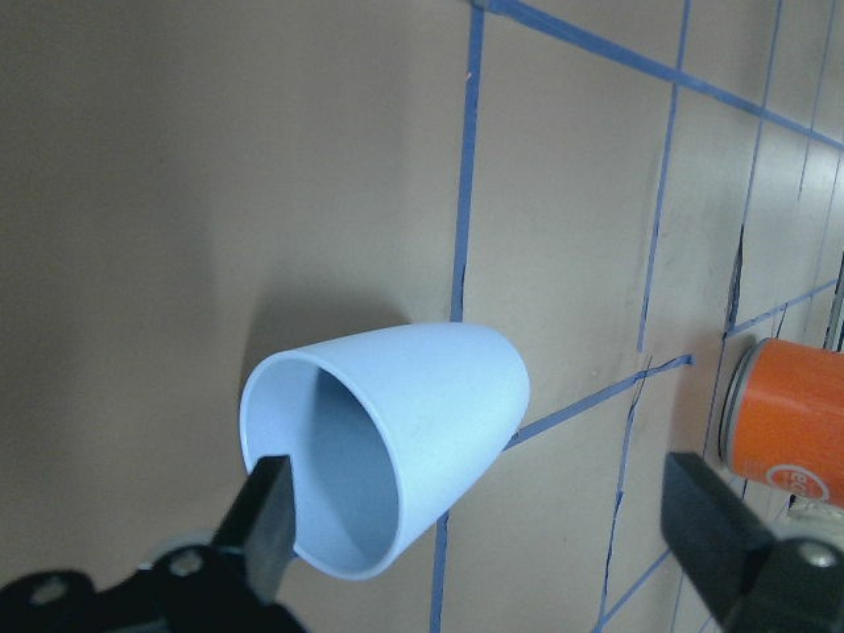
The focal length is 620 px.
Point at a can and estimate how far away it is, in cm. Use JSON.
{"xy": [781, 441], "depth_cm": 70.2}
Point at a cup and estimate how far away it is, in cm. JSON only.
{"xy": [391, 418], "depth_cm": 19.2}
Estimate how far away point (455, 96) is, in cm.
28.8
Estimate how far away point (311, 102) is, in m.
0.231
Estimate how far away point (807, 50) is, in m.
0.713
